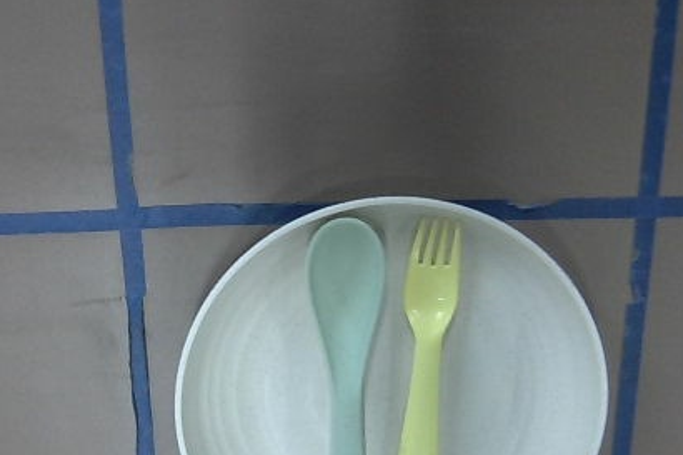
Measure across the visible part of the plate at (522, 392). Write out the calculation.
Actual size ≈ 19.9 cm
Edge pixels: (175, 399), (607, 399)
Apparent size = 607 - 175 = 432 px
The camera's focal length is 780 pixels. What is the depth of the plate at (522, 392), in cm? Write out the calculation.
Depth = focal length · actual size / apparent size = 780 · 19.9 / 432 = 35.9 cm
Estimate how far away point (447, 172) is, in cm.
35.6
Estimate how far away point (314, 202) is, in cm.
35.8
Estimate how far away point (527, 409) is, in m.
0.388
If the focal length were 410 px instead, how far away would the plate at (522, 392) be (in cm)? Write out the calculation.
Depth = focal length · actual size / apparent size = 410 · 19.9 / 432 = 18.9 cm
